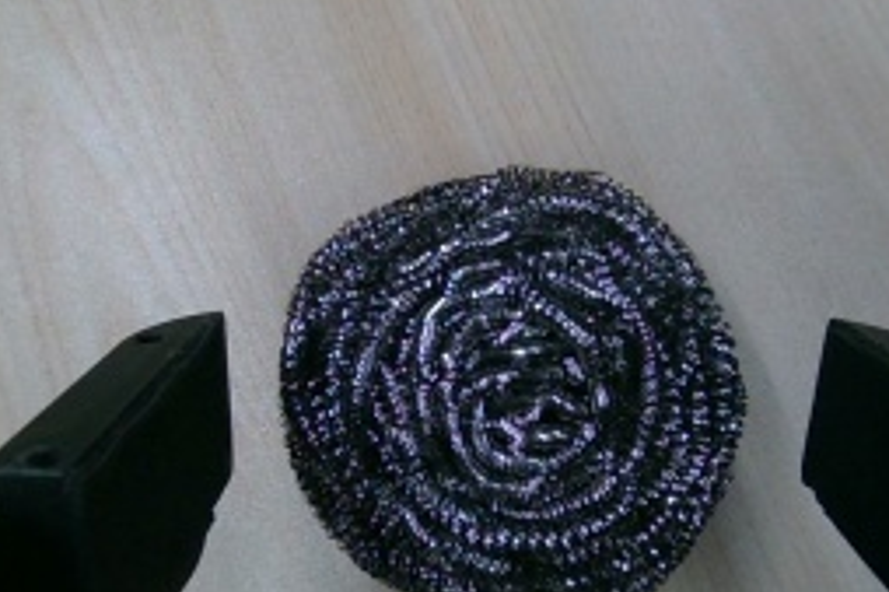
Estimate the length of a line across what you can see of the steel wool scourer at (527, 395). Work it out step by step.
Physical span ≈ 5.6 cm
Edge pixels: (299, 472), (724, 330)
Span in the image = √((724 - 299)² + (472 - 330)²) = 448 px
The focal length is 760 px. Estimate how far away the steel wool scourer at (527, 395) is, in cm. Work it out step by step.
Distance from the camera = focal length × physical span / span in the image = 760 × 5.6 / 448 = 9.5 cm
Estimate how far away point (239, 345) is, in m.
0.131
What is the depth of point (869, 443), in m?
0.082
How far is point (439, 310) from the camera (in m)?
0.092
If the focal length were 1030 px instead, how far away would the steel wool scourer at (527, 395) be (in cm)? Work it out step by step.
Distance from the camera = focal length × physical span / span in the image = 1030 × 5.6 / 448 = 12.9 cm
